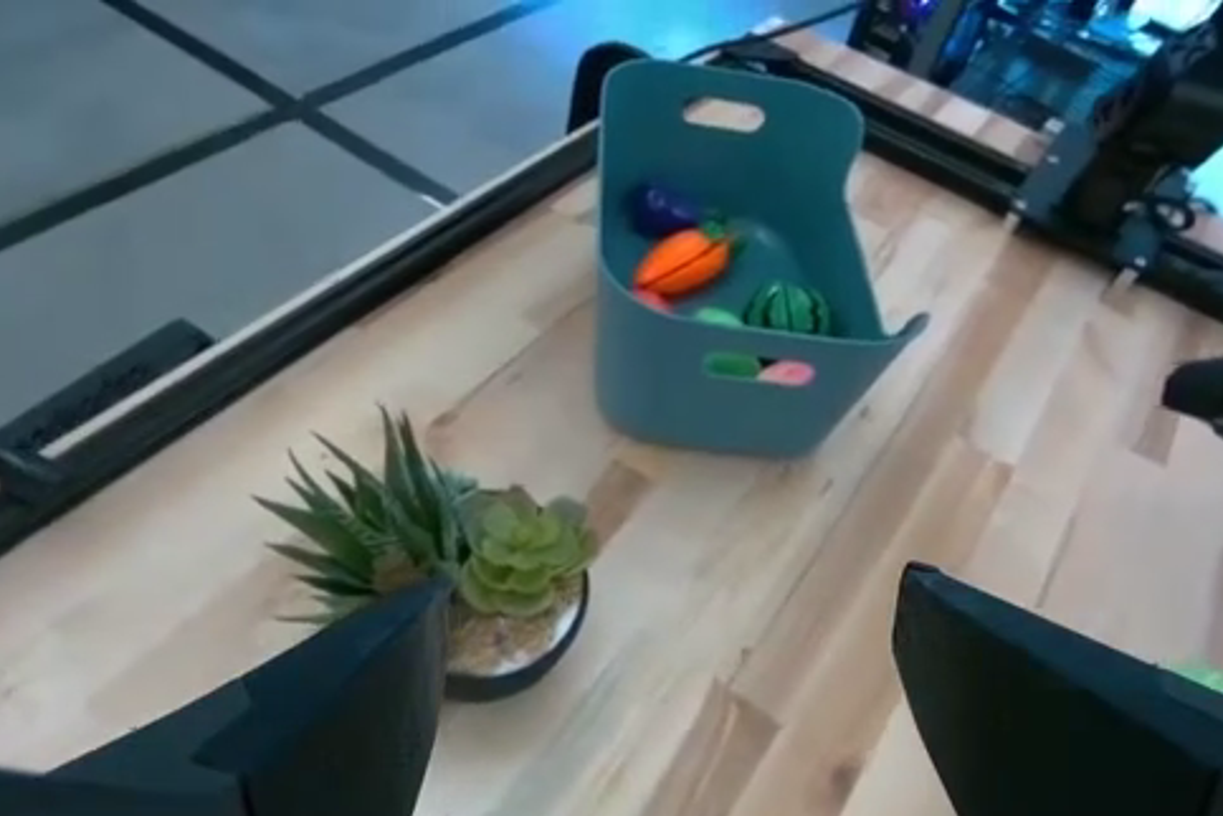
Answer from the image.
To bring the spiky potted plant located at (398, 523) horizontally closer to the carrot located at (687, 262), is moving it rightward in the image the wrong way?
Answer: no
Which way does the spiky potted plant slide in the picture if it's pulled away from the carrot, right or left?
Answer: left
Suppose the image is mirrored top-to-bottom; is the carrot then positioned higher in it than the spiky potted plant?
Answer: no
